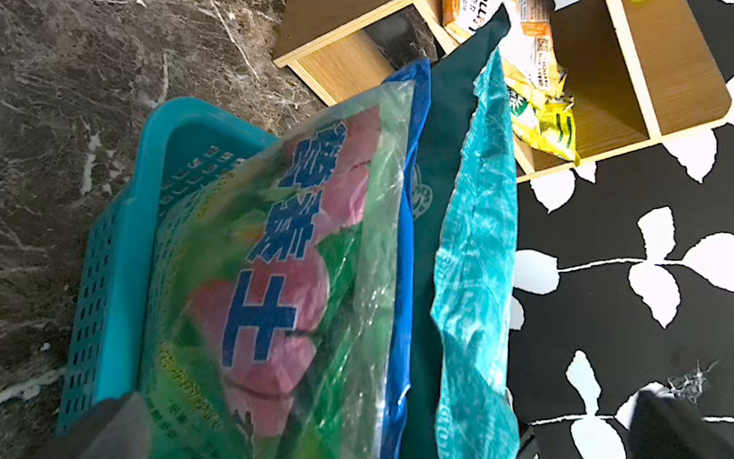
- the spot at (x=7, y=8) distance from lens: 29.7 centimeters
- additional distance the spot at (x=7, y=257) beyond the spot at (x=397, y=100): 11.8 centimeters
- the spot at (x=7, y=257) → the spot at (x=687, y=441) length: 31.3 centimeters
